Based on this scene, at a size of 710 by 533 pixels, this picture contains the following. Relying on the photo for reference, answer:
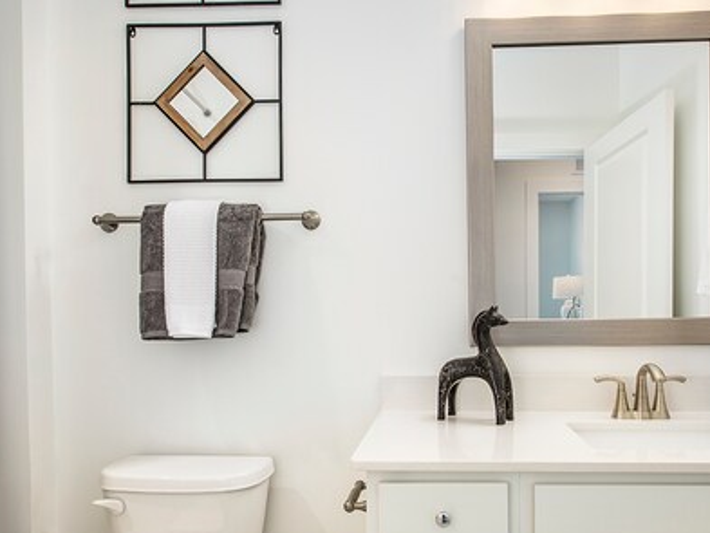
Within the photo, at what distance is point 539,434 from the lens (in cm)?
136

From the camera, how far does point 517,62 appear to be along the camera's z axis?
168 centimetres

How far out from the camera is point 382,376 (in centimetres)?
169

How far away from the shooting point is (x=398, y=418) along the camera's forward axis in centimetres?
157

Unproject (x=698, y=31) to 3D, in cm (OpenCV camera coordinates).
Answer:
(88, -60, 163)

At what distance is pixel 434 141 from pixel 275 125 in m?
0.43

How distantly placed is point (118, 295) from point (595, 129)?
134cm

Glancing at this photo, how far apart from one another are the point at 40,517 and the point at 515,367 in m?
1.31

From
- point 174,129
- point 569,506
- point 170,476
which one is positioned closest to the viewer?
point 569,506

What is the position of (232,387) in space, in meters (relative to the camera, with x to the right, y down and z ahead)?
(-0.33, 0.33, 1.73)

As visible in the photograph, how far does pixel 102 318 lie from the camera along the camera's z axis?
1.78 meters

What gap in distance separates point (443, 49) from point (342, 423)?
1.03 meters

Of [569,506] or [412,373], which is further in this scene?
[412,373]

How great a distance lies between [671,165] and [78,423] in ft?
5.64

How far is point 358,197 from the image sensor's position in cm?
173

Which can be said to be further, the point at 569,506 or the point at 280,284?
the point at 280,284

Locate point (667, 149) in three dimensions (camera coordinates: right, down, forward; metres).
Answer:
(0.80, -0.30, 1.62)

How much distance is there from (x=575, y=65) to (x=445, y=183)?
0.45 m

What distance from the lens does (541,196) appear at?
164 cm

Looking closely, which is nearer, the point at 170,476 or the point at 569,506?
the point at 569,506

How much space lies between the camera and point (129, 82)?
5.91 feet

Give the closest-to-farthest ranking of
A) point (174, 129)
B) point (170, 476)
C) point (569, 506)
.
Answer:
point (569, 506)
point (170, 476)
point (174, 129)

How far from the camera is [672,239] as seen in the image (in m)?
1.61
